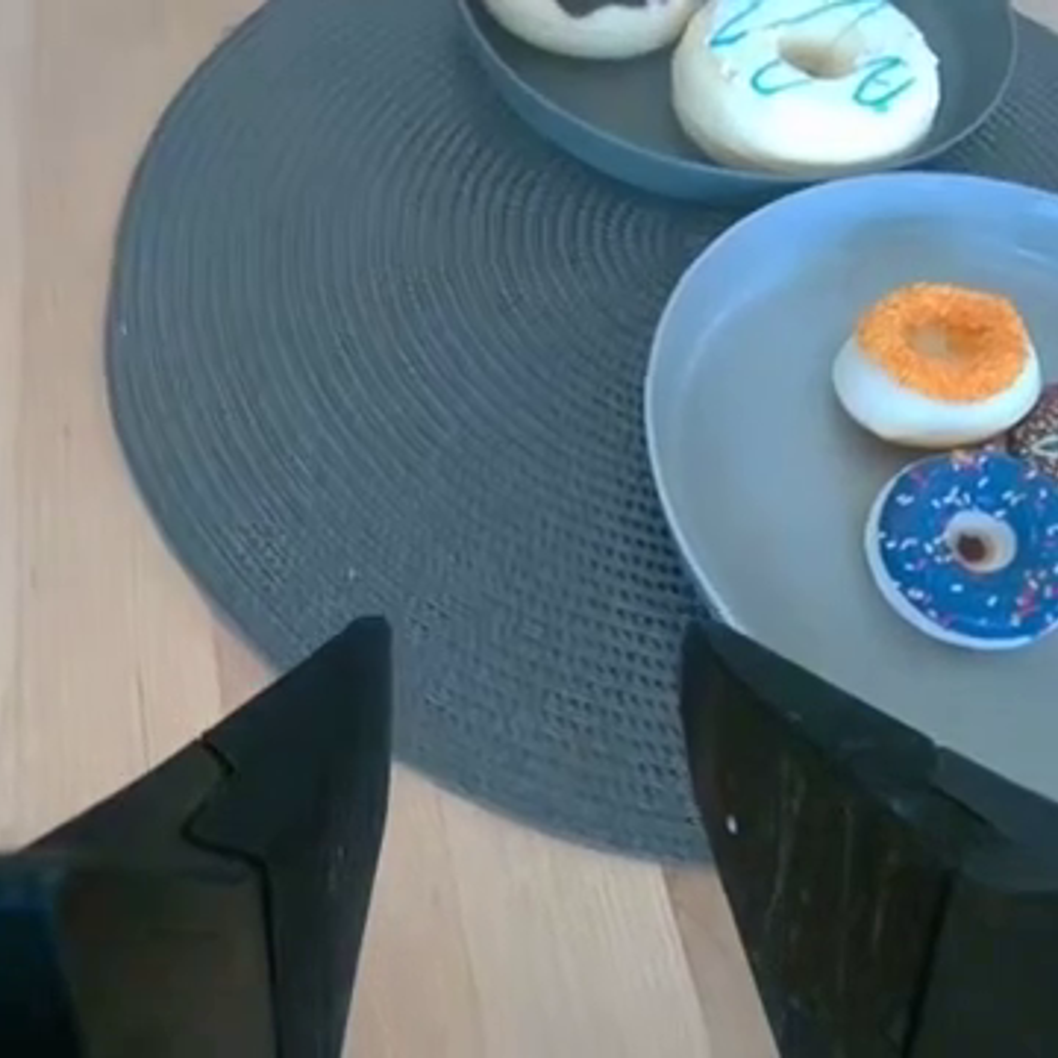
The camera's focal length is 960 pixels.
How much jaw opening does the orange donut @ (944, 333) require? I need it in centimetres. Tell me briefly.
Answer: The orange donut @ (944, 333) is roughly 4.1 cm across.
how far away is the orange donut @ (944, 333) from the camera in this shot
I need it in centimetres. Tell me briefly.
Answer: The orange donut @ (944, 333) lies at roughly 24.9 cm from the camera.
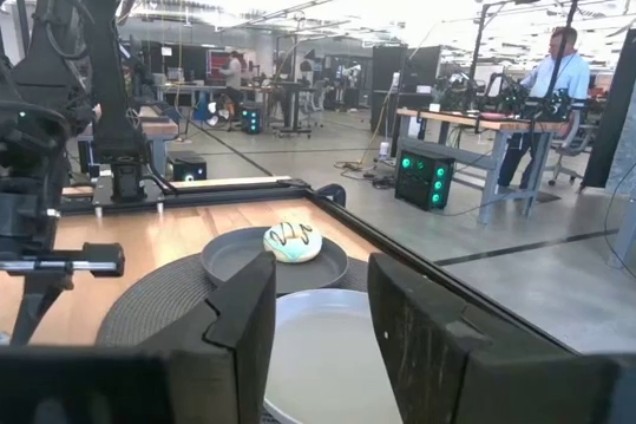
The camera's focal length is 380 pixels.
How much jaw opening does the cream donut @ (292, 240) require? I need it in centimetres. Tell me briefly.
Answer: The cream donut @ (292, 240) is roughly 8.0 cm across.
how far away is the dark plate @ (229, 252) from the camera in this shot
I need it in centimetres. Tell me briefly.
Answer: The dark plate @ (229, 252) lies at roughly 55.2 cm from the camera.
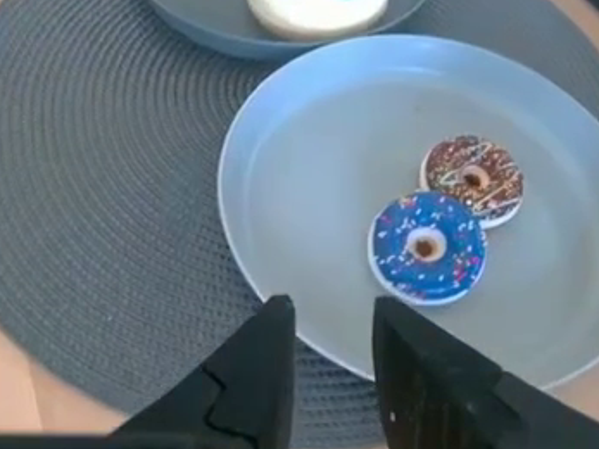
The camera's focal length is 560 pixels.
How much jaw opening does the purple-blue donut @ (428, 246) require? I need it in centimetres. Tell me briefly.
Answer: The purple-blue donut @ (428, 246) is roughly 4.8 cm across.
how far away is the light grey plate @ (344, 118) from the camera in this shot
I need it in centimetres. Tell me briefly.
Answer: The light grey plate @ (344, 118) lies at roughly 29.2 cm from the camera.
